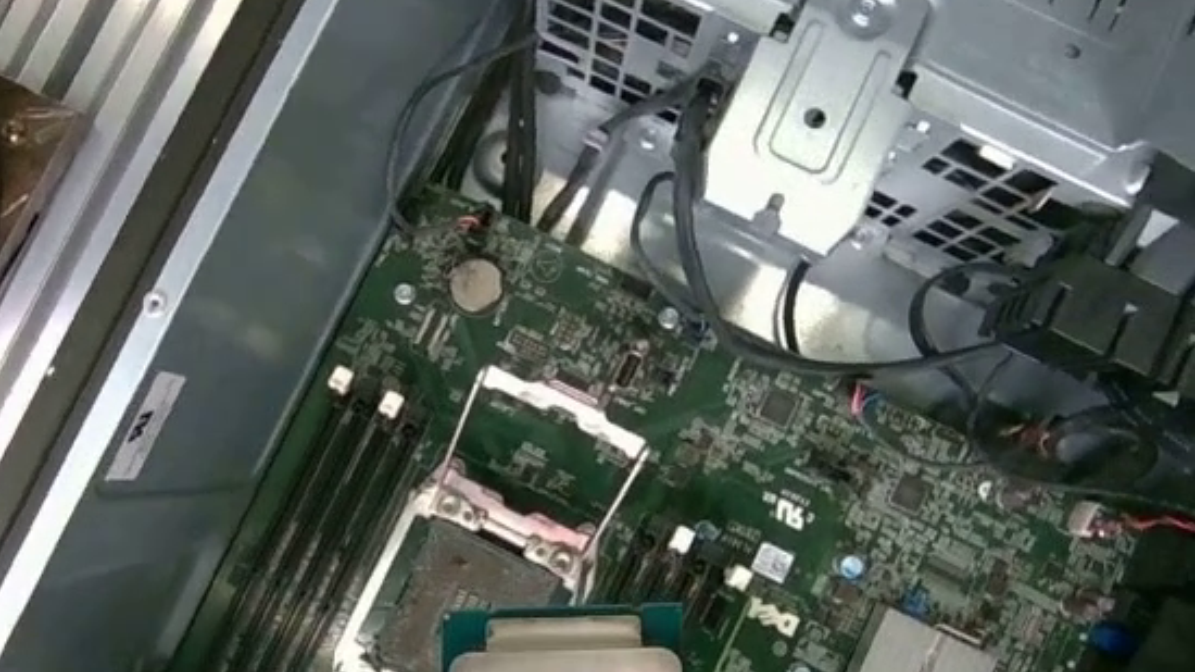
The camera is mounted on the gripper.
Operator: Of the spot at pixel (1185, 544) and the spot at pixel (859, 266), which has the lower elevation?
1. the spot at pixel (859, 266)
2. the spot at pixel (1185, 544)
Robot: 1.
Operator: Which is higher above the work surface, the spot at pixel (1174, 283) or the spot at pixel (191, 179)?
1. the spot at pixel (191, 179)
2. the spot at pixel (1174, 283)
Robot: 1.
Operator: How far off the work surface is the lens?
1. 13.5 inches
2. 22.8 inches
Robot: 1.
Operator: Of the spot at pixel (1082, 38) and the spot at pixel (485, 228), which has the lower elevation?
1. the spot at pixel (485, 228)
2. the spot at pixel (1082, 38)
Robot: 1.
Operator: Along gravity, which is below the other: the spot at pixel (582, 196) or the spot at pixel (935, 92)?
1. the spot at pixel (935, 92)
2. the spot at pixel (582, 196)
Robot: 2.
